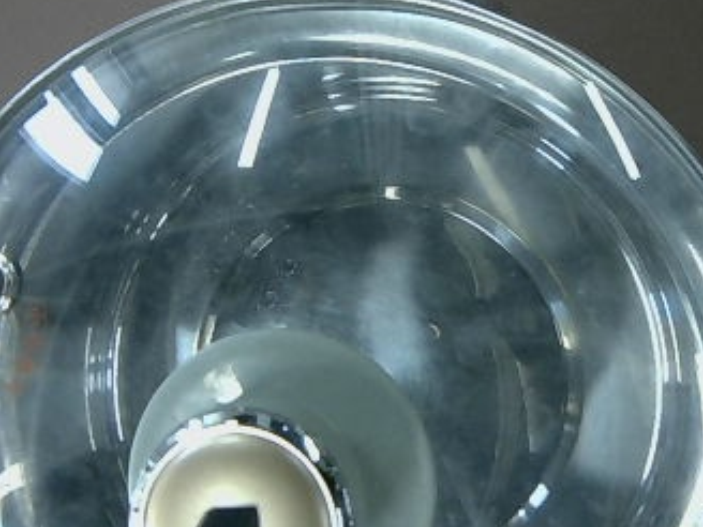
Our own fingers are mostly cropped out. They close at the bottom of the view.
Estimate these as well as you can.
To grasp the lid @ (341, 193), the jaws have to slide left.
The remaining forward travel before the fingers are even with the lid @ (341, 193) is 169 mm.
